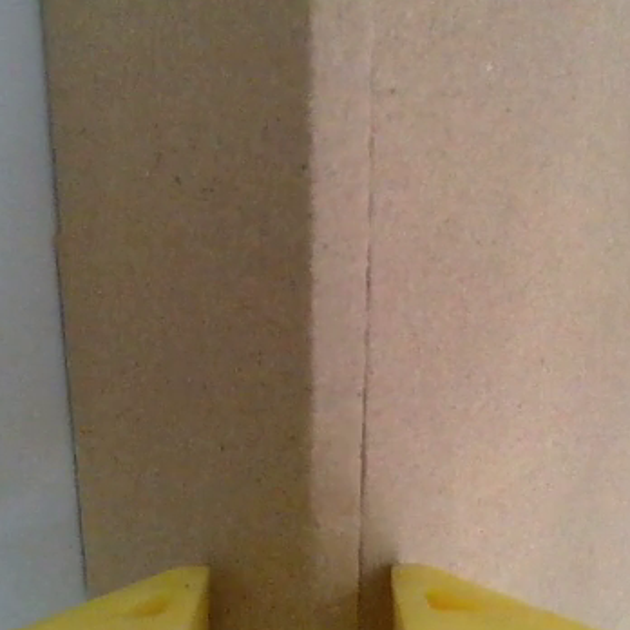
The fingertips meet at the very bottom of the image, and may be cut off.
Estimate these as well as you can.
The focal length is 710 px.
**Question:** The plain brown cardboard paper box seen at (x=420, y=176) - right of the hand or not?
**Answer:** Yes

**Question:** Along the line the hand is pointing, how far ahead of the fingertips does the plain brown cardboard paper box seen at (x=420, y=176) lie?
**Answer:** 1.2 centimetres

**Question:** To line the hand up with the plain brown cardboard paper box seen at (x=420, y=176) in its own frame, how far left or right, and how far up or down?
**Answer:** Right by 1.4 centimetres, then up by 5.3 centimetres

